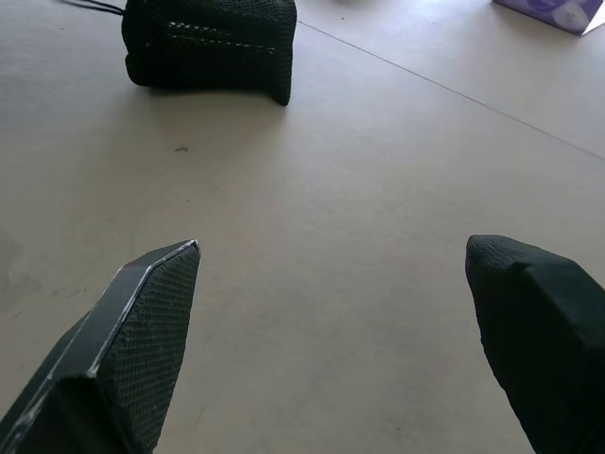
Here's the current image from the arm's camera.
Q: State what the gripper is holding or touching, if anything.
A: The gripper is open and isn't holding or touching anything.
Q: Need depth of point (169, 304) from the camera. No need to be exact.
A: Roughly 8 cm
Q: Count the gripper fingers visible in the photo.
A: Two fingers
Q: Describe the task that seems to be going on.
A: The open gripper may be about to pick up the black mesh pouch, but the photo doesn't make the task certain.
